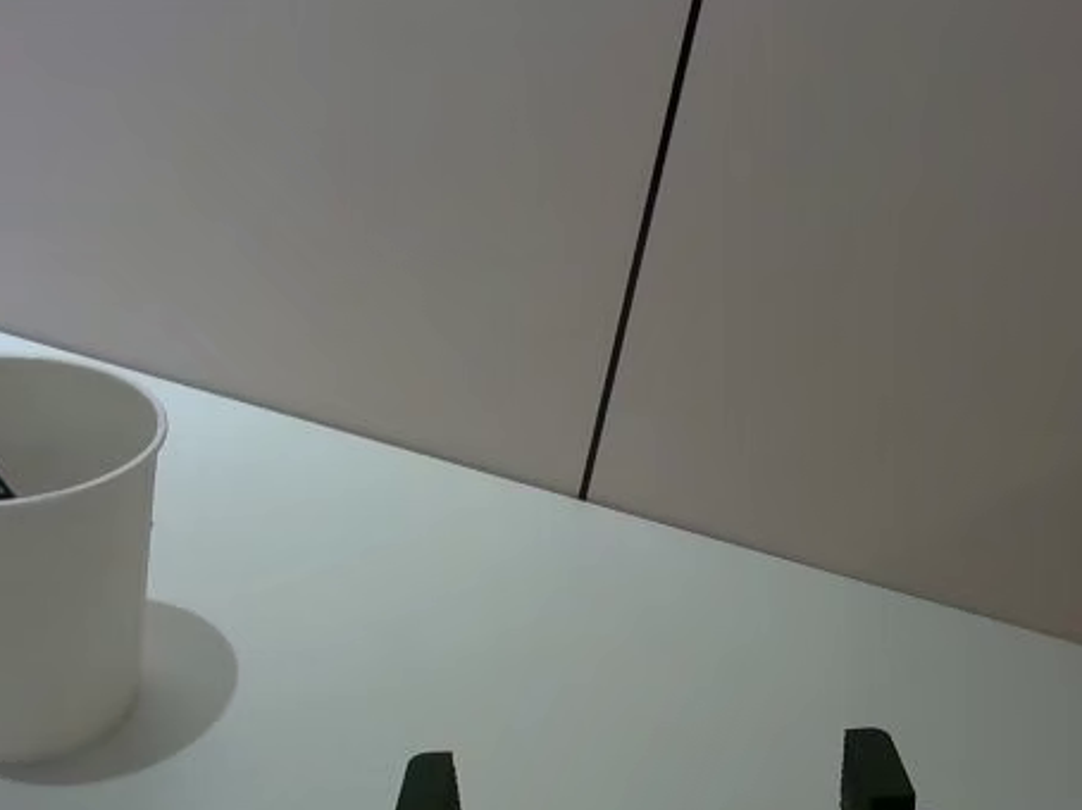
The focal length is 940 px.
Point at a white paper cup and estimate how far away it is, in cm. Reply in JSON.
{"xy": [10, 601], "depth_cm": 26.0}
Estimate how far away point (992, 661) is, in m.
0.476
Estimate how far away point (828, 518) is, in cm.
49.1
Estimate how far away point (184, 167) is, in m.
0.465
